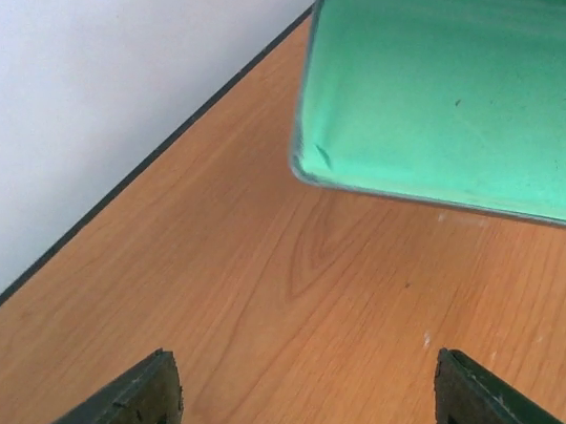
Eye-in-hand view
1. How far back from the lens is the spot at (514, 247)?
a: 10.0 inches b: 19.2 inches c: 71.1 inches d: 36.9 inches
a
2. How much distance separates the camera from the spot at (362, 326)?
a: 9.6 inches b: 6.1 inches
a
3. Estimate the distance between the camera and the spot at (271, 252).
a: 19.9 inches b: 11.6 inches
b
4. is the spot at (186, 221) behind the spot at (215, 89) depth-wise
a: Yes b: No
b
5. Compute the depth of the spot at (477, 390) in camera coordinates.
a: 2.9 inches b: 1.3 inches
a
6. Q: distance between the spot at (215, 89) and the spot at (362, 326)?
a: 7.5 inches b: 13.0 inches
b
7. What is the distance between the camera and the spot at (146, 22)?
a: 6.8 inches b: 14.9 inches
b
